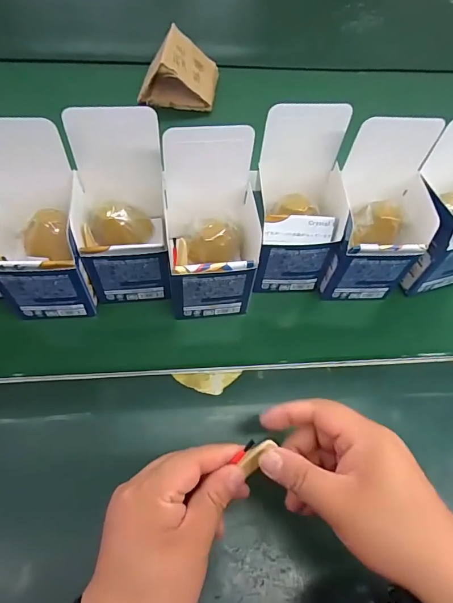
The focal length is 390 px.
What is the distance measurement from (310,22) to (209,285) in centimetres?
77.1

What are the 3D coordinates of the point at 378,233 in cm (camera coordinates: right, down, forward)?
(16.1, -7.2, 41.6)

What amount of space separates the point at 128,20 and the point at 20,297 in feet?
2.34

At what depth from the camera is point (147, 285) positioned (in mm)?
430

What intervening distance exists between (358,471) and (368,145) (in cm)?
29.1

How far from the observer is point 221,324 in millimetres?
465

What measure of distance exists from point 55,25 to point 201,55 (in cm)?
39.8

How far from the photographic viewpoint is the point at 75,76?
73.8cm

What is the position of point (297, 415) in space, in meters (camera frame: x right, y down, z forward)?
(0.053, 0.085, 0.295)

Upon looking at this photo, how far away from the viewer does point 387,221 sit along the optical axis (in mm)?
406

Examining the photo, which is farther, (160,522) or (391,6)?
(391,6)

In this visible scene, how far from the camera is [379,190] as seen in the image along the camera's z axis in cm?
42.9

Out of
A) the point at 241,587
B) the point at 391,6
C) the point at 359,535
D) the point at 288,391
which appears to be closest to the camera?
the point at 359,535

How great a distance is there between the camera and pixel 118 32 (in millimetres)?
821

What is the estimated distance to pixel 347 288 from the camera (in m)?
0.44

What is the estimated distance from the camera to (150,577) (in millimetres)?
233

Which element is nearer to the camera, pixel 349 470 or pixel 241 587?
pixel 349 470

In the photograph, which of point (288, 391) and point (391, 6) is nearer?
point (288, 391)

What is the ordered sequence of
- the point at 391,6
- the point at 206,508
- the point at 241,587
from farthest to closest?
the point at 391,6, the point at 241,587, the point at 206,508

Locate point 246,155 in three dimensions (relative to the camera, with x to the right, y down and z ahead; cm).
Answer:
(1.8, -13.5, 36.2)

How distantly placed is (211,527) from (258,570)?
106 mm

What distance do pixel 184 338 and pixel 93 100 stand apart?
22.88 inches

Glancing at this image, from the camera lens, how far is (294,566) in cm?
33.3
